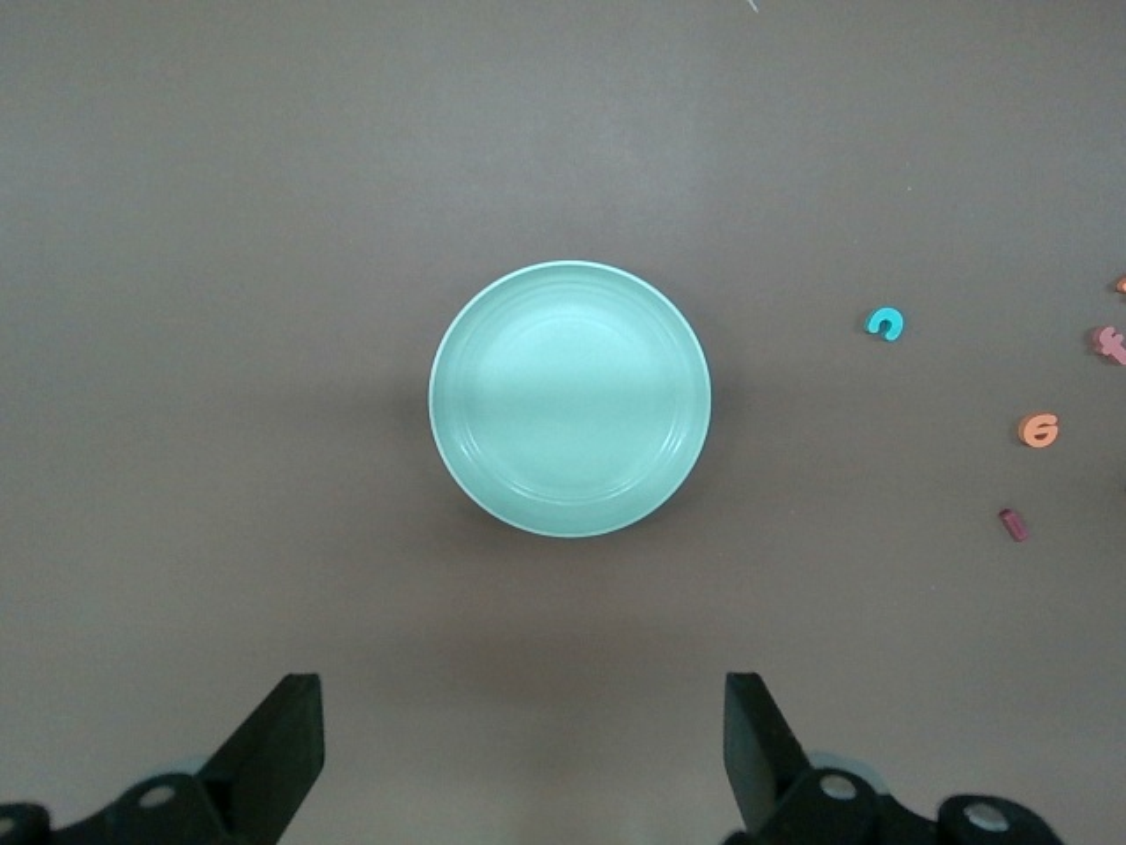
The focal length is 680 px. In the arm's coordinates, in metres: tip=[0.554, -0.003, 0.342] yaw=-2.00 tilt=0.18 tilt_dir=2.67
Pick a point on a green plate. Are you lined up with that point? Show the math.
Green plate: pixel (572, 388)
Spot straight below the gripper: (557, 388)
Error right in the image ≈ 0.011 m
Error up in the image ≈ 0.000 m
Image right, in the arm's axes = (cos(yaw), sin(yaw)) = (cos(-2.00), sin(-2.00)) = (-0.416, -0.909)
Image up, in the arm's axes = (-sin(yaw), cos(yaw)) = (0.909, -0.416)
Move = error right × image right + error up × image up = 0.011 × (-0.416, -0.909) + 0.000 × (0.909, -0.416) = (-0.005, -0.010) m
New position = tip + move = (0.554, -0.003) + (-0.005, -0.010) = (0.549, -0.013) m
Length of the move = √((-0.005)² + (-0.010)²) = 0.011 m
Lined up (within 0.02 m)? 0.011 < 0.02, so yes
